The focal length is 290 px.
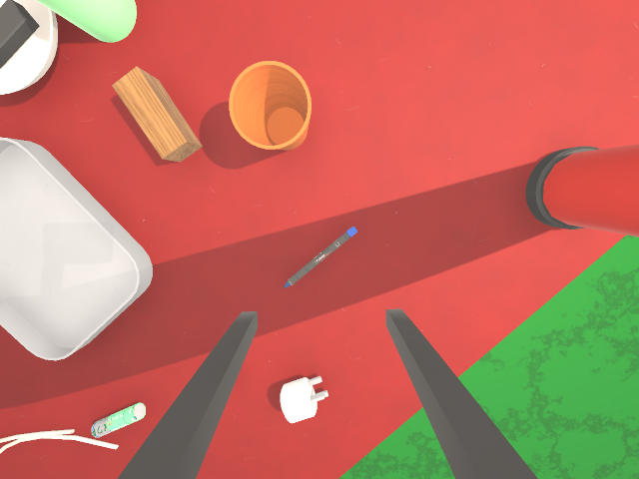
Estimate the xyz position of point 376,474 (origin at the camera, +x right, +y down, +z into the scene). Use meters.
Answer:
(0.229, 0.937, 1.163)

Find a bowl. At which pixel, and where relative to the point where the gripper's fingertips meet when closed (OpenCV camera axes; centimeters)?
(31, 50), offset (-32.5, -25.2, 18.1)

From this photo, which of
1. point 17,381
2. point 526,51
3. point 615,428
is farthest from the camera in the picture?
point 615,428

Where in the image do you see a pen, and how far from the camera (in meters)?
(320, 256), 0.352 meters

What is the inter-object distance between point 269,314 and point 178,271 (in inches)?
5.03

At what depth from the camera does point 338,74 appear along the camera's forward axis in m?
0.324

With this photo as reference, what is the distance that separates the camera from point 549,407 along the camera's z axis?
1082 mm

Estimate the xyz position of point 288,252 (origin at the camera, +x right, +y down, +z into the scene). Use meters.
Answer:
(-0.039, 0.017, 0.362)

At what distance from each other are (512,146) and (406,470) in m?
1.317

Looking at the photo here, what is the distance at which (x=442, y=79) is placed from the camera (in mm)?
320

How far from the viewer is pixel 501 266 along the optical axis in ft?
1.163

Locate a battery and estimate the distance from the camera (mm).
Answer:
(118,420), 391 mm

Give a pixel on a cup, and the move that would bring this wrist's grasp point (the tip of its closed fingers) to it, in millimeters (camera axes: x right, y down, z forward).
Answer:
(271, 106), offset (-53, -183, 168)

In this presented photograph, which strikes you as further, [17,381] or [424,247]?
[17,381]

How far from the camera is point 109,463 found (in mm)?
428

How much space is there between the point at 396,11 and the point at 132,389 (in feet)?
1.883

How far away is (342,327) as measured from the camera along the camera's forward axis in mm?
376

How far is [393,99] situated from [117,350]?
0.476 meters

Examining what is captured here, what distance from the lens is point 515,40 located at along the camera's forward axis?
311 mm

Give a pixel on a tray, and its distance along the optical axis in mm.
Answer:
[60, 255], 371 mm

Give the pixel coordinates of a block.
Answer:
(157,115)

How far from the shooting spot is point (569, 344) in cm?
103.6

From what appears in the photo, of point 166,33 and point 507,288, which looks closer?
point 166,33
